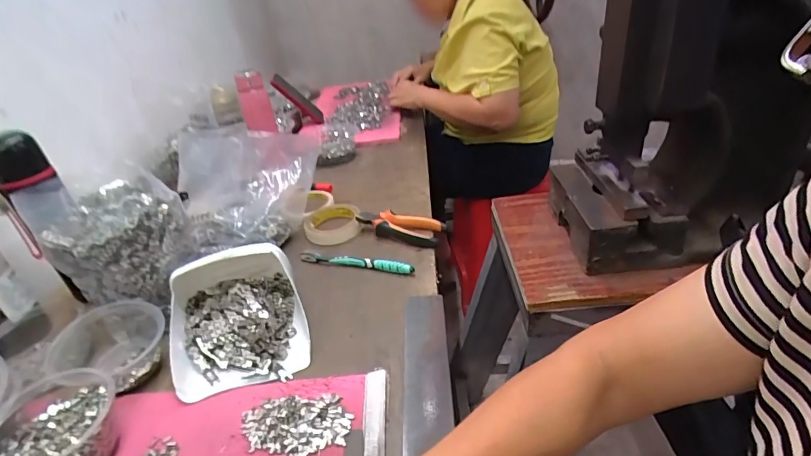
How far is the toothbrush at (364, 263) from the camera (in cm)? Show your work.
Edges: (300, 254), (414, 270)
True span across the view ≈ 17.2 cm
Span in the image = √((414 − 300)² + (270 − 254)²) = 115 px
Focal length ≈ 440 px
Depth = focal length × true span / span in the image = 440 × 17.2 / 115 = 65.8 cm
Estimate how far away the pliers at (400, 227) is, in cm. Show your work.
Edges: (355, 216), (445, 230)
True span across the view ≈ 14.7 cm
Span in the image = √((445 − 355)² + (230 − 216)²) = 91 px
Depth = focal length × true span / span in the image = 440 × 14.7 / 91 = 71.1 cm
